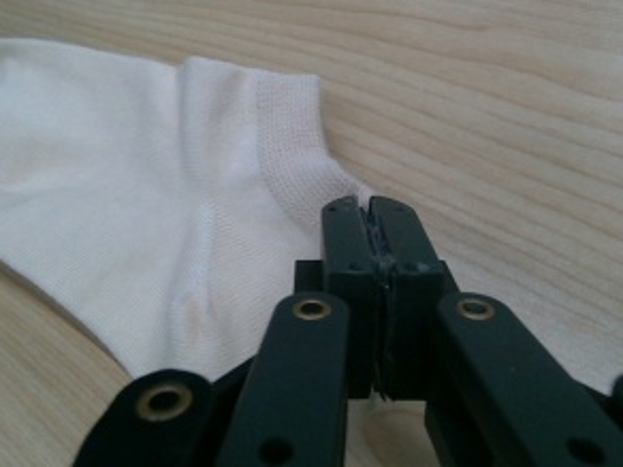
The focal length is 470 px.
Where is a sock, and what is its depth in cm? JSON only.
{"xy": [135, 173], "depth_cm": 13.6}
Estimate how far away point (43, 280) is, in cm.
10.8
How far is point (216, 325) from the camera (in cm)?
9.1
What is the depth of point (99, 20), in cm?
21.8
